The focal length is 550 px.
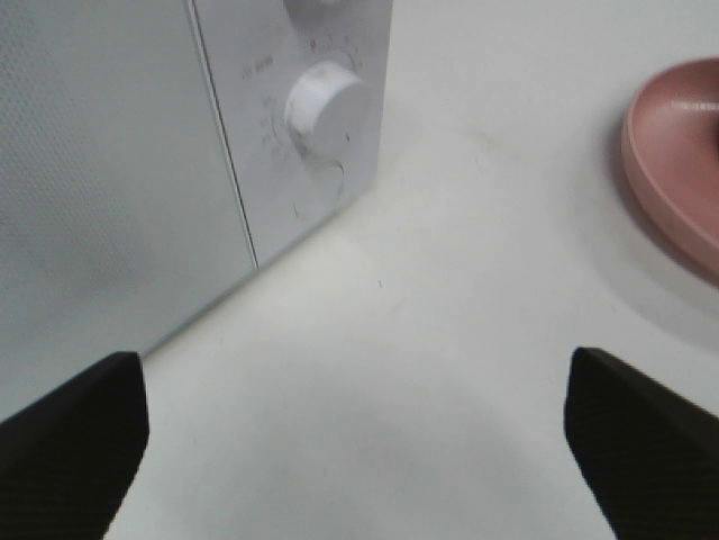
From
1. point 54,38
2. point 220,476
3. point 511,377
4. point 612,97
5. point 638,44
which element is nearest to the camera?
point 54,38

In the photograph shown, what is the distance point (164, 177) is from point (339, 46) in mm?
105

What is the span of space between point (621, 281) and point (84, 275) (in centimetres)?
29.3

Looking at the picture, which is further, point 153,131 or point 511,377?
point 511,377

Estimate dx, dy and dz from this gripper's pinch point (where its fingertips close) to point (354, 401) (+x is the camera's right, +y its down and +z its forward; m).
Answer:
(-0.001, 0.051, 0.174)

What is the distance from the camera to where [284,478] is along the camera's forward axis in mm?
273

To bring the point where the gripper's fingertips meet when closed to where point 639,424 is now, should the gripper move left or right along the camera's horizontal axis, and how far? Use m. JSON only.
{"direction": "right", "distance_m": 0.048}

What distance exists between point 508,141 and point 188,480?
308mm

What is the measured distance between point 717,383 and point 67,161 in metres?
0.330

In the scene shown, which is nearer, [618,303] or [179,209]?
[179,209]

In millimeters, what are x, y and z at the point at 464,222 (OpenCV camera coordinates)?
(71, -15, 368)

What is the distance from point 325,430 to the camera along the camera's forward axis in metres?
0.286

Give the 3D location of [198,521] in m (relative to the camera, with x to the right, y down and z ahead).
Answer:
(-0.074, 0.129, 0.262)

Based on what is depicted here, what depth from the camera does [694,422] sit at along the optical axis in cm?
8.7

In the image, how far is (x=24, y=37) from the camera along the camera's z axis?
162 mm

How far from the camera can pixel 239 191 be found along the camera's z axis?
0.901 ft

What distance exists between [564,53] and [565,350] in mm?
283

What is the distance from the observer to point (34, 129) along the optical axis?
0.588 ft

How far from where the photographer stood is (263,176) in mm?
281

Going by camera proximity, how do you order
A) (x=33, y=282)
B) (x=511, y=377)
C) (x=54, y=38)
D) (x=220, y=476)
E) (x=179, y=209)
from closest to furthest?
(x=54, y=38) → (x=33, y=282) → (x=179, y=209) → (x=220, y=476) → (x=511, y=377)

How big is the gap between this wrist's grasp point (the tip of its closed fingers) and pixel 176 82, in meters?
0.146

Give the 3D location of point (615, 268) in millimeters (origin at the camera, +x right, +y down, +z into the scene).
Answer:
(159, 14, 344)

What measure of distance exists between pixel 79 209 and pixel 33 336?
0.060 m

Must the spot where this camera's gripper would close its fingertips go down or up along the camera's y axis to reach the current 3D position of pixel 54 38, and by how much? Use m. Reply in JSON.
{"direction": "up", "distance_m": 0.094}

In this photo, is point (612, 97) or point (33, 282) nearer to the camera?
point (33, 282)

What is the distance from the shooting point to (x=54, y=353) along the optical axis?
24.2 cm

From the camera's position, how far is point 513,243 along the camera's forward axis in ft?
1.167
